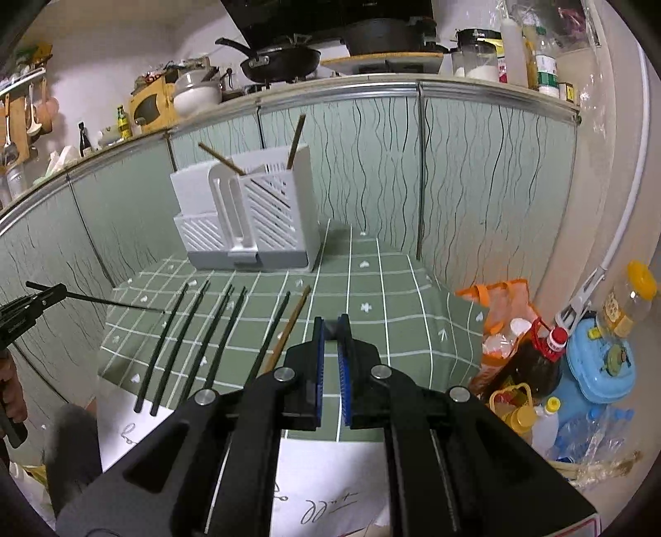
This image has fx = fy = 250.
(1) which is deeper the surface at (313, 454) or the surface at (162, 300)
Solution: The surface at (162, 300).
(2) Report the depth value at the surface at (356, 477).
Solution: 15.6 centimetres.
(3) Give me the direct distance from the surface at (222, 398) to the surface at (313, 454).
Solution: 16.4 centimetres.
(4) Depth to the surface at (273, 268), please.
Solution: 40.3 centimetres.
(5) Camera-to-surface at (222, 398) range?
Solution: 6.8 centimetres.
